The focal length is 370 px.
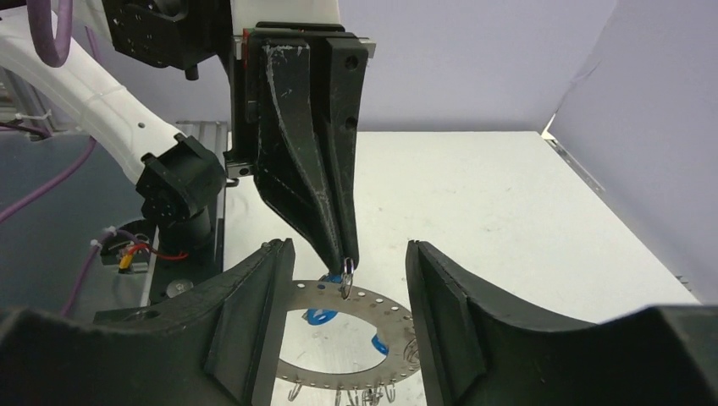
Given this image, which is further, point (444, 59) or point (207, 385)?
point (444, 59)

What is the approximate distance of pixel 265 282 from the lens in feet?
0.361

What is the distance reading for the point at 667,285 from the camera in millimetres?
579

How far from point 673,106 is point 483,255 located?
43.1 cm

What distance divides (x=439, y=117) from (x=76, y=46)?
0.644m

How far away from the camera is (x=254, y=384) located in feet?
0.322

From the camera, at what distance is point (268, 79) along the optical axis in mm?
172

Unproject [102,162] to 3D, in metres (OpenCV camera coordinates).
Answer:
(-0.405, -0.063, 0.581)

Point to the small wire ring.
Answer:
(347,283)

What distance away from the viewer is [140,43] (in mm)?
266

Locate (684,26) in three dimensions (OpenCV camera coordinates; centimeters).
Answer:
(53.6, -28.7, 59.4)

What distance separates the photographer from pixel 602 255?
0.605 metres

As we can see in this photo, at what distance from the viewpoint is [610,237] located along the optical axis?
64.4cm

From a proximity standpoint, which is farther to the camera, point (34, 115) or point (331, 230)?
point (34, 115)

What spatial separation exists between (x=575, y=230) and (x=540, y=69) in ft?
1.176

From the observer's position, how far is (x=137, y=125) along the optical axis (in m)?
0.391

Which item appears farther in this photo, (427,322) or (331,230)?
(331,230)

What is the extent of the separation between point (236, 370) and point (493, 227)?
58.9cm
